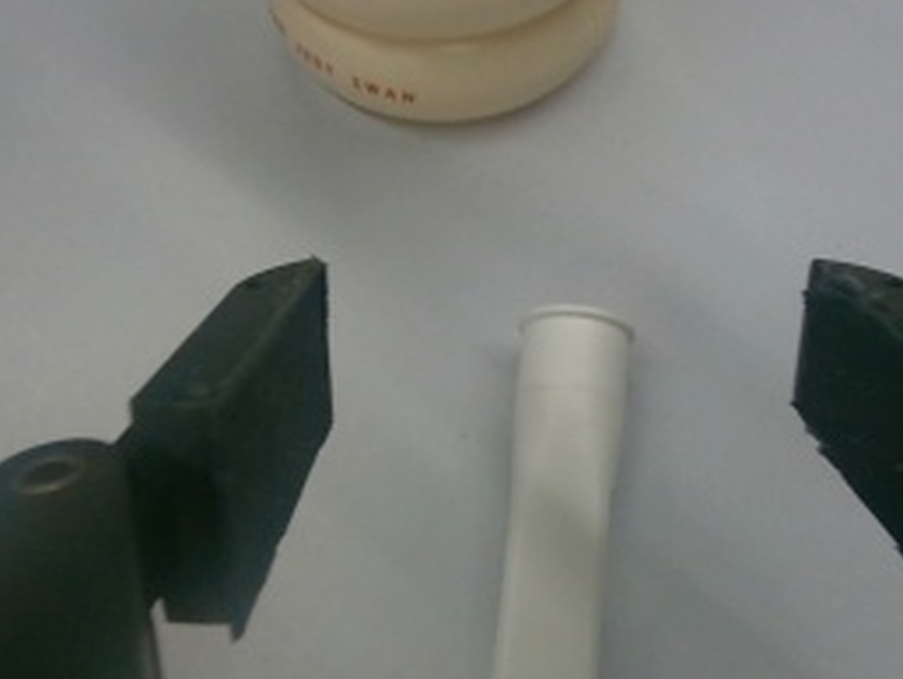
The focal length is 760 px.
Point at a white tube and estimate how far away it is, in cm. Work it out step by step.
Pixel: (575, 337)
Edge pixels: (514, 494), (608, 503)
Apparent size = √((608 - 514)² + (503 - 494)²) = 94 px
True size ≈ 1.8 cm
Distance from the camera = focal length · true size / apparent size = 760 · 1.8 / 94 = 14.6 cm
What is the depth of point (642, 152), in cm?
21.1
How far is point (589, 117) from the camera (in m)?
0.217
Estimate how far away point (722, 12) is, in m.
0.236
